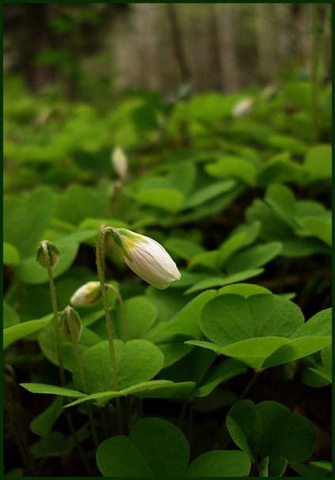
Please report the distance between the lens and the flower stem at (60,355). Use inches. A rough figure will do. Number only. 5
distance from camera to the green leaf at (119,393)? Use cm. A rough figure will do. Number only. 11
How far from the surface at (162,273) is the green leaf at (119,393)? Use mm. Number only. 30
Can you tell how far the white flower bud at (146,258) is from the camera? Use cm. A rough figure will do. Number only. 13
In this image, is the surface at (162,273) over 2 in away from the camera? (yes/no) Yes
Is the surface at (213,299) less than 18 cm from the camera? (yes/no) Yes
